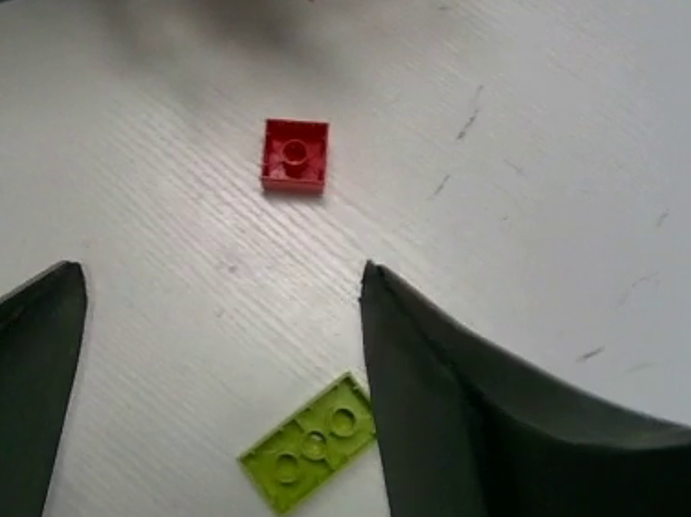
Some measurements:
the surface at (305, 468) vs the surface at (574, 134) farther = the surface at (574, 134)
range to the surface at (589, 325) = 36.6 centimeters
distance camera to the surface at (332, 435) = 33.0 centimeters
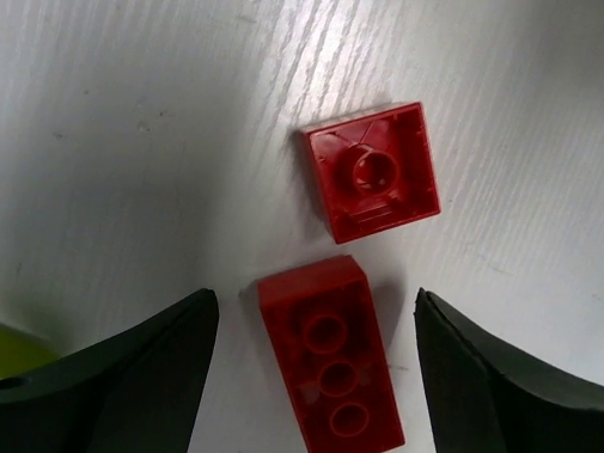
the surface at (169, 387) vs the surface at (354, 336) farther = the surface at (354, 336)
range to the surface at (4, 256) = 14.0 centimeters
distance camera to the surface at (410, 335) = 16.6 centimeters
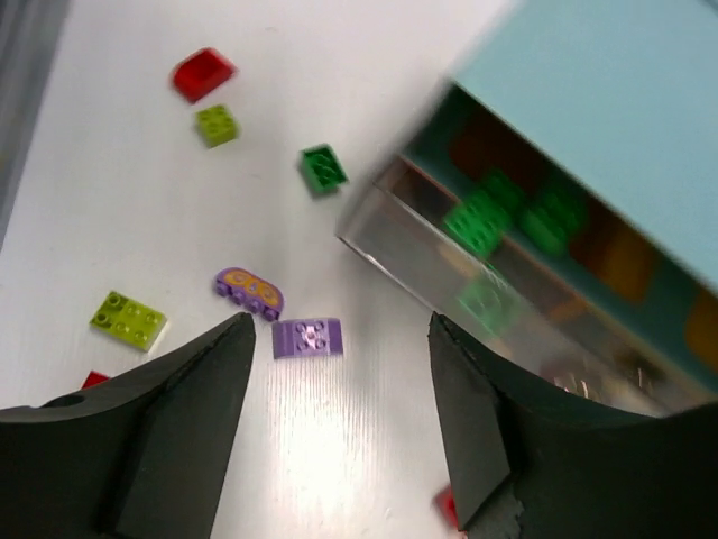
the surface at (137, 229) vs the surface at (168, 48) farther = the surface at (168, 48)
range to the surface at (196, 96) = 44.9 centimeters
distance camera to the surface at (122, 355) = 36.2 centimeters
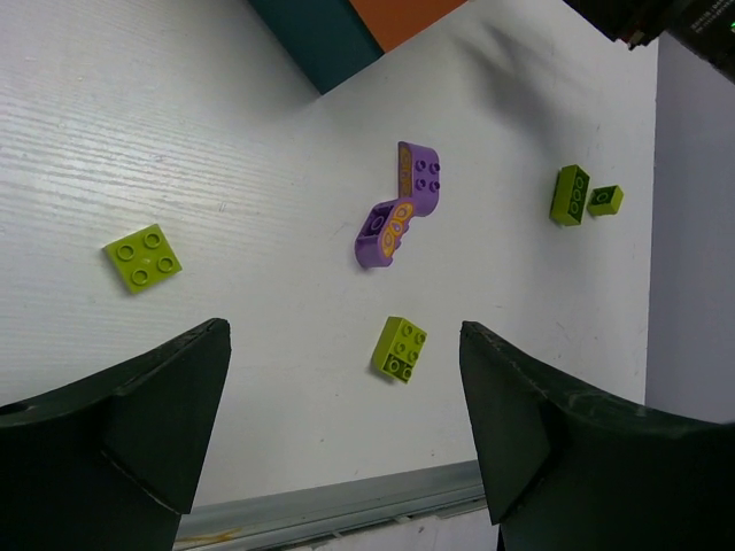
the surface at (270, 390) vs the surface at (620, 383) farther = the surface at (620, 383)
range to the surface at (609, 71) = 60.8 centimeters
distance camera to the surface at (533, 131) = 50.9 centimeters
